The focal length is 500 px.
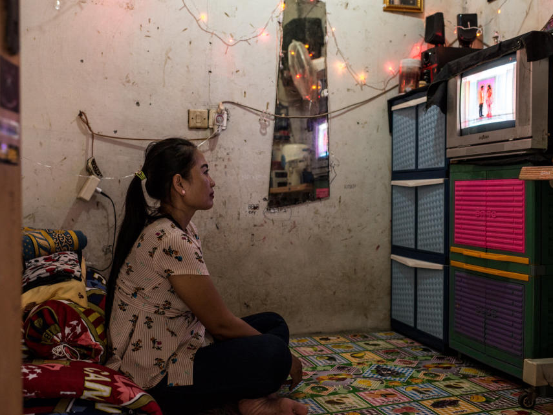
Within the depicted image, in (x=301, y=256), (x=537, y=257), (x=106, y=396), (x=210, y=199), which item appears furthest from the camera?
(x=301, y=256)

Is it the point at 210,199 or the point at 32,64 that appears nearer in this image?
the point at 210,199

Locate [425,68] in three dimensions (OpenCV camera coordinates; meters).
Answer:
(0.89, -0.83, 2.98)

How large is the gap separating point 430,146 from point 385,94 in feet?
1.97

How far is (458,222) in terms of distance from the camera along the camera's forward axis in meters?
2.56

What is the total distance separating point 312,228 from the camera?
3097mm

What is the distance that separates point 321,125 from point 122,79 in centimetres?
119

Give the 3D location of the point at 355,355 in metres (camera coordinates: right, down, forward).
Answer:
(0.43, 0.80, 2.69)

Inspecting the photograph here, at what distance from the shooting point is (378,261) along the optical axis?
3236 millimetres

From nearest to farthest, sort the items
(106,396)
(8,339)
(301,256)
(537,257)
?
1. (8,339)
2. (106,396)
3. (537,257)
4. (301,256)

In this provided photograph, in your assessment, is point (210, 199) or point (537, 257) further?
point (537, 257)

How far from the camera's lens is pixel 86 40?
2652 millimetres

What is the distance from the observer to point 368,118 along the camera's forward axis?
318cm

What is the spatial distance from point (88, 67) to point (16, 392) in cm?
236

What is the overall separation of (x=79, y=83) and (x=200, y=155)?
1.25 meters

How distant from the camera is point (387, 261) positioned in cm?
325

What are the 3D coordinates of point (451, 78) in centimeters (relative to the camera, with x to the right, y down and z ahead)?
(89, -66, 255)

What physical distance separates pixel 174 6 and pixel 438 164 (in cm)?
170

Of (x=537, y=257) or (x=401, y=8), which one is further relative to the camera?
(x=401, y=8)

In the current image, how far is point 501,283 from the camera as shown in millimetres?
2260

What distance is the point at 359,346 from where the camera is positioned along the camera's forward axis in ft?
9.47

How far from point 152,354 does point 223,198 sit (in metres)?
1.46

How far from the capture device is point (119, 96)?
2718 millimetres
